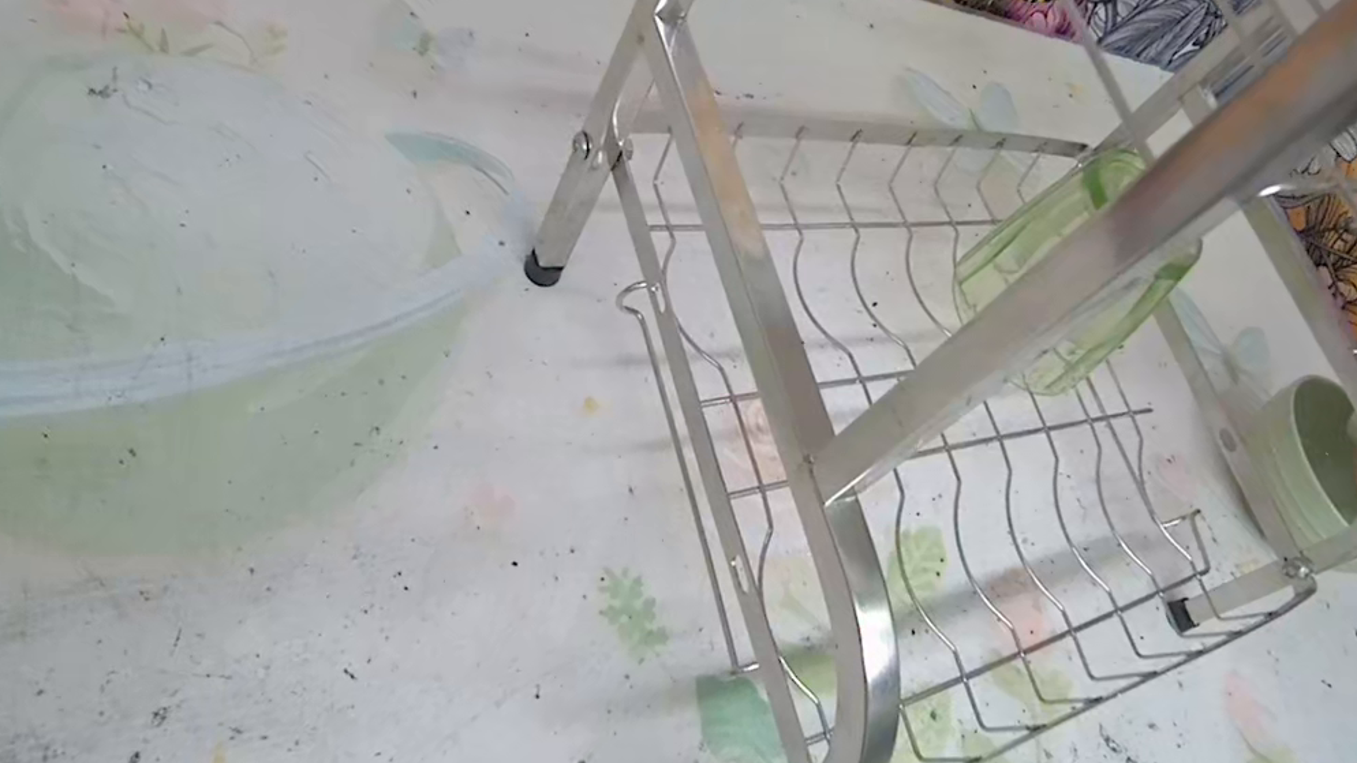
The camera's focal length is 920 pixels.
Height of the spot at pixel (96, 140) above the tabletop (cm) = 0.0
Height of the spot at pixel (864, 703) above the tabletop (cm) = 14.1
